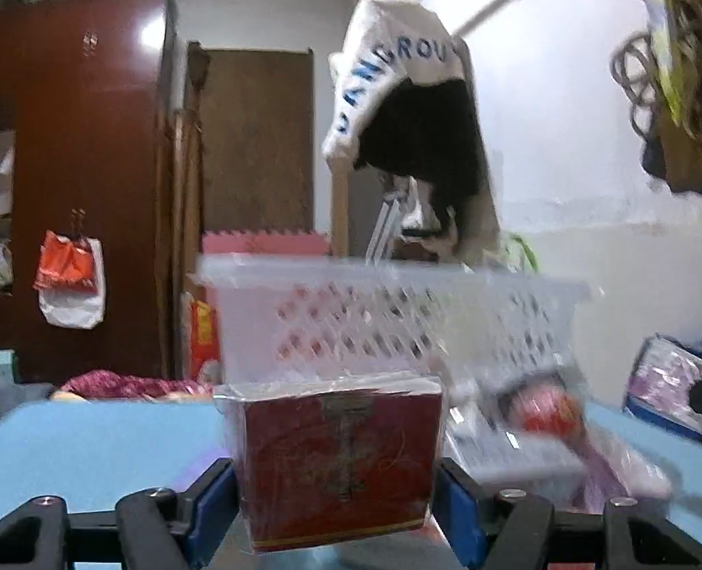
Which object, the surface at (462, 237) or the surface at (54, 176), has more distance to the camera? The surface at (54, 176).
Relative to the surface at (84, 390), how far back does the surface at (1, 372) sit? 0.82 meters.
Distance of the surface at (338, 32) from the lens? 3.04 meters.
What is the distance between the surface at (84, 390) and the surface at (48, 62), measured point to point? 1.94 meters.
